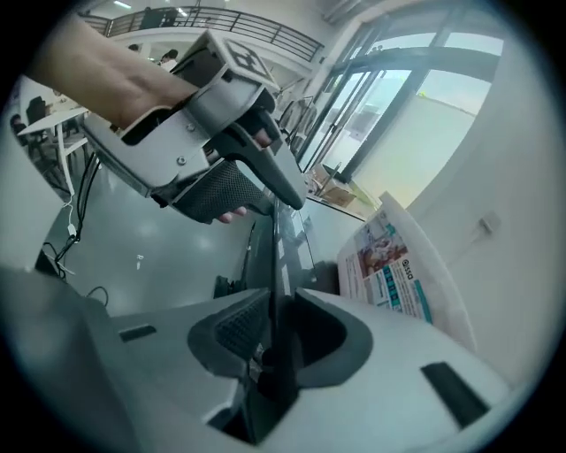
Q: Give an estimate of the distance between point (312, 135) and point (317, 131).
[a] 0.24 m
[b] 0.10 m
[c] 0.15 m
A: c
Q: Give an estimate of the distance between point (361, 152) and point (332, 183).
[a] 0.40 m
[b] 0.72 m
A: b
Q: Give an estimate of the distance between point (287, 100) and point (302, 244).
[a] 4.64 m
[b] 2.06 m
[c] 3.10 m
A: a
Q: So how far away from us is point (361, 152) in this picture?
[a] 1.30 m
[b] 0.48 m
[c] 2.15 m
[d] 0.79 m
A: a
